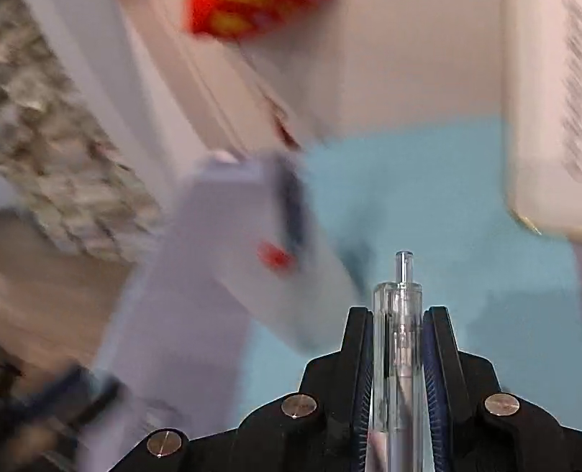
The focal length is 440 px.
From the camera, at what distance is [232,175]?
1.719 feet

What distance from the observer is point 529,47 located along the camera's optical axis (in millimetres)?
243

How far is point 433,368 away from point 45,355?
5.305ft

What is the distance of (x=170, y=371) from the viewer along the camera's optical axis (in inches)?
14.52

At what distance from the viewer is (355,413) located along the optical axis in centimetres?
8.0

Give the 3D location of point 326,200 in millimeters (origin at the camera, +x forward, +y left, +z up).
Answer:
(423, -34, 34)

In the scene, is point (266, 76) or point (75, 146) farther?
point (75, 146)

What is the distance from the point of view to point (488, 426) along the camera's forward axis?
70mm

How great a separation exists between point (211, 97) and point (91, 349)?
0.93 metres

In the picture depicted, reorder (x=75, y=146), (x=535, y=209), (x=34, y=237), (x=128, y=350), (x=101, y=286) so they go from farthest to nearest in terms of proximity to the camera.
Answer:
(x=34, y=237)
(x=101, y=286)
(x=75, y=146)
(x=128, y=350)
(x=535, y=209)

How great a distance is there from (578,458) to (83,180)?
1.33 m

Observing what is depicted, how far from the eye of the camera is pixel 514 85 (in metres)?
0.26

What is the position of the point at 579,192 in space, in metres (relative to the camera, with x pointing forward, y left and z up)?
(0.259, -0.198, 0.029)

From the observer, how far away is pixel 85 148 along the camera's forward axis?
3.503 ft

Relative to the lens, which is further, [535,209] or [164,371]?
[164,371]

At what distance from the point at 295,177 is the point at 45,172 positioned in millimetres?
1277

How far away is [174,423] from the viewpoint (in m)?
0.33
